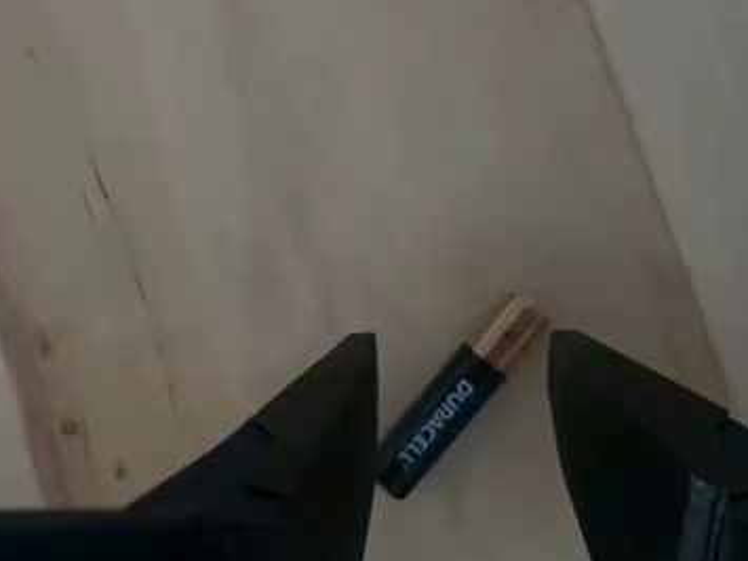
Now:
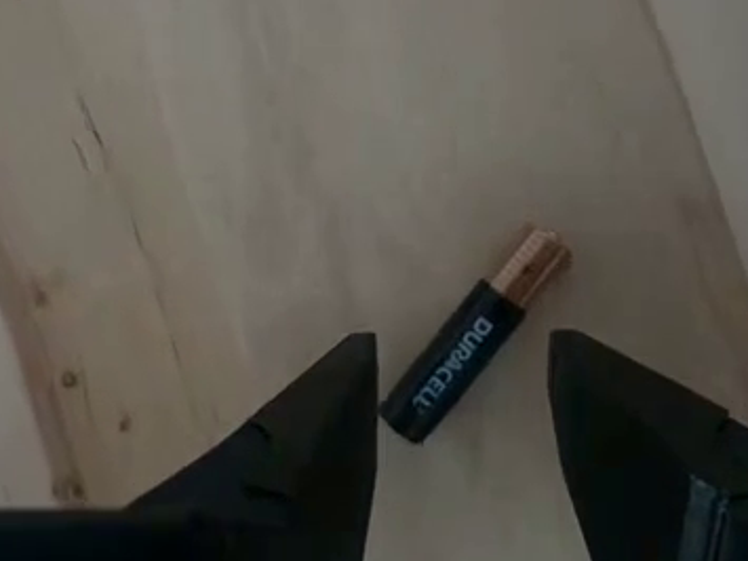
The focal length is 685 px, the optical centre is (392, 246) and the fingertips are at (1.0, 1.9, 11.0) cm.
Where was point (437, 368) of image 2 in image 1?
[421, 426]
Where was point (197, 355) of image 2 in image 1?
[193, 406]
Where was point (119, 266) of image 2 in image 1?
[121, 317]
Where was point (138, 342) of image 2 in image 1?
[137, 392]
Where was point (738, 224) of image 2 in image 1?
[704, 293]
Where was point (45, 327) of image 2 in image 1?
[48, 377]
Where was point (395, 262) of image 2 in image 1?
[382, 321]
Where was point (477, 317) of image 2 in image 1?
[459, 379]
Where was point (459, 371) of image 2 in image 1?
[441, 430]
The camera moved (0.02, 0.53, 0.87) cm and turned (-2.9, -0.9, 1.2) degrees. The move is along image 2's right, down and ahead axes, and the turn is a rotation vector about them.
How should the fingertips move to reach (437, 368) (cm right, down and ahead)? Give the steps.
Match in image 1: (421, 426)
Lens distortion: small, but there's too little parallax to triangulate reliably
Depth ≈ 12.1 cm
Right of the camera = (x - centre x) × depth / focal length = (437 - 392) × 12.1 / 685 = 0.8 cm
Down from the camera = (y - centre y) × depth / focal length = (368 - 246) × 12.1 / 685 = 2.2 cm
Offset = (right, down, depth) - fingertips = (0.8, 2.2, 12.1) - (1.0, 1.9, 11.0) = (-0.2, 0.3, 1.1) cm
Is that point where the fingertips would close? maybe
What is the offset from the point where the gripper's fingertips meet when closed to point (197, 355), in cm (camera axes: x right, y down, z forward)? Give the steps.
Match in image 1: (193, 406)
Lens distortion: small, but there's too little parallax to triangulate reliably
Depth ≈ 13.4 cm
Right of the camera = (x - centre x) × depth / focal length = (197 - 392) × 13.4 / 685 = -3.8 cm
Down from the camera = (y - centre y) × depth / focal length = (355 - 246) × 13.4 / 685 = 2.1 cm
Offset = (right, down, depth) - fingertips = (-3.8, 2.1, 13.4) - (1.0, 1.9, 11.0) = (-4.8, 0.2, 2.4) cm
Is that point where the fingertips would close? no
